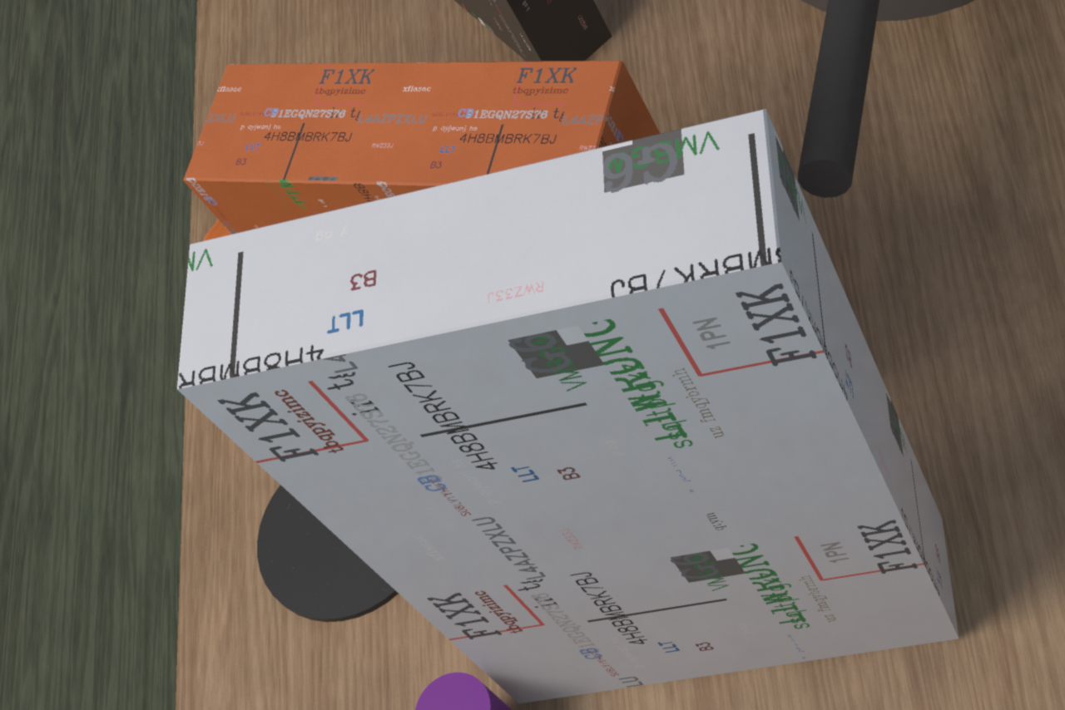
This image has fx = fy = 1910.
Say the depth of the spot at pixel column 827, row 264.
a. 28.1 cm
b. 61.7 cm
b

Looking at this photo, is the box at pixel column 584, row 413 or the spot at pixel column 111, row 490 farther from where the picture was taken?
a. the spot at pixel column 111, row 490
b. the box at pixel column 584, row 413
a

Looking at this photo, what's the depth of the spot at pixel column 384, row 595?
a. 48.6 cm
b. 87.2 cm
b

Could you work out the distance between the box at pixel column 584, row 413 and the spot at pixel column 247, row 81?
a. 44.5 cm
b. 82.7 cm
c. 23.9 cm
c

